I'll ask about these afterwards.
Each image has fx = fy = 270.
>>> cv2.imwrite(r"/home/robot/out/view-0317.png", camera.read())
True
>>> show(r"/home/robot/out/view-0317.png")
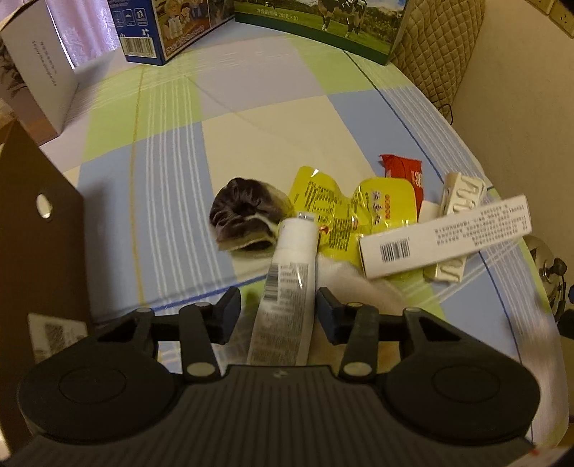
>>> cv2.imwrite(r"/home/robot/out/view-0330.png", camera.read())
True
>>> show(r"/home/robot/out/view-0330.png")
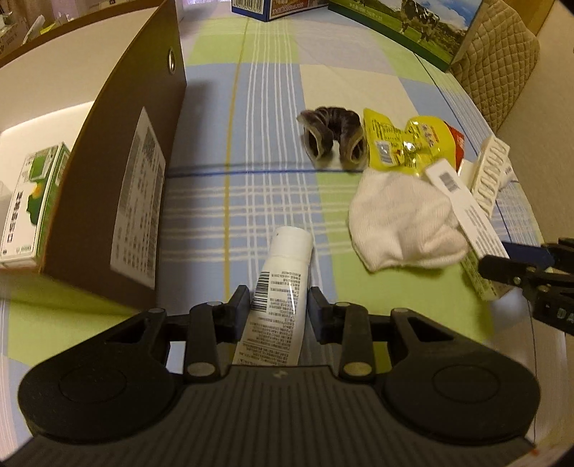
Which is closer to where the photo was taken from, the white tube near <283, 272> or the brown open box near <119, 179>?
the brown open box
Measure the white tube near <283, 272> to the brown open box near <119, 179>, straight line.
approx. 4.0 in
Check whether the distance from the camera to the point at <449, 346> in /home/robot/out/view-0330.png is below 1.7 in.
nope
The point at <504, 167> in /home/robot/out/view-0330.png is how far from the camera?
approx. 7.5 in
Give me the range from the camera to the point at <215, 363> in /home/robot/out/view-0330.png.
approx. 2.5 in
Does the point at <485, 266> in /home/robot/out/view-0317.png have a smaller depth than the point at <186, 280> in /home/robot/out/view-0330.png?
nope
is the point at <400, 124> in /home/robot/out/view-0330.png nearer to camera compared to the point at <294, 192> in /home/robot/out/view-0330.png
nope
